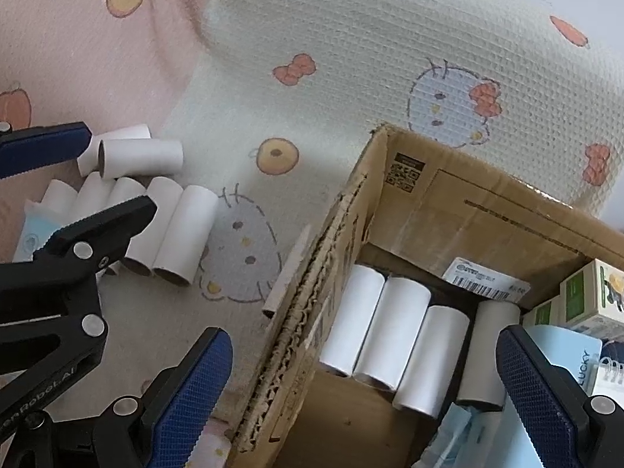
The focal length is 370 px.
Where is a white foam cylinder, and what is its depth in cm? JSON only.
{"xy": [365, 283], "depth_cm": 31.3}
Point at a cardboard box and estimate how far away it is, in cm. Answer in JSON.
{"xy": [322, 446], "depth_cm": 28.2}
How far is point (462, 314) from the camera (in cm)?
31.6
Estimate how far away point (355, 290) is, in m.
0.31
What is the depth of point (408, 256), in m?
0.31
